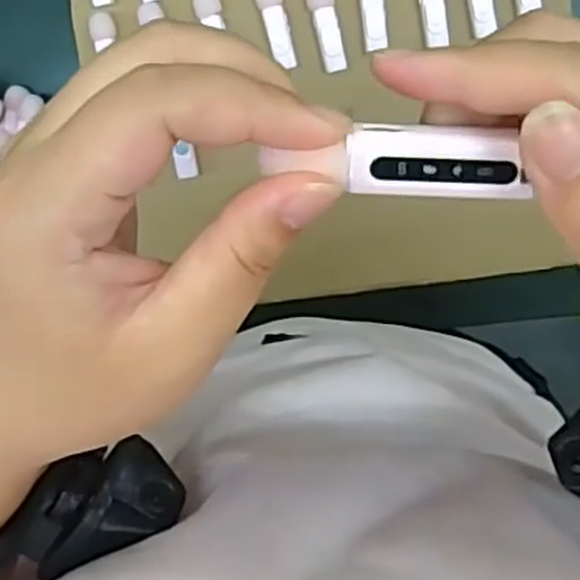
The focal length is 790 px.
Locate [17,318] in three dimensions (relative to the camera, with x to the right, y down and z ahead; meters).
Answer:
(-0.060, 0.006, 0.173)

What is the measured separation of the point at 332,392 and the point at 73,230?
20.5cm

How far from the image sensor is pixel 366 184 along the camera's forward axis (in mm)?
185

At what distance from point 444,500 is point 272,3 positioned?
0.369 metres

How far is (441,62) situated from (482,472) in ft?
0.548

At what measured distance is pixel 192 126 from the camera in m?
0.160

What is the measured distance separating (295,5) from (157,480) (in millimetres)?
376

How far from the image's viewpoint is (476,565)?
0.830 feet

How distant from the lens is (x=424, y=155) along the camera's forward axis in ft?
0.600

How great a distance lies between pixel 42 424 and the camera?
0.197 meters

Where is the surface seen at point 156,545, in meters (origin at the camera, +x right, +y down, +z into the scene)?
(-0.041, 0.075, 0.255)

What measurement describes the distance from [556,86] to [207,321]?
0.303 feet

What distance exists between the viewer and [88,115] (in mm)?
160

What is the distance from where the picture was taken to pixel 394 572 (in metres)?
0.252

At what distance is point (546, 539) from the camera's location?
265 mm

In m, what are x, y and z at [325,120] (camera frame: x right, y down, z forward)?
(0.008, -0.038, 0.172)

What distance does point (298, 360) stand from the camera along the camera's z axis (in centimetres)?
38.2
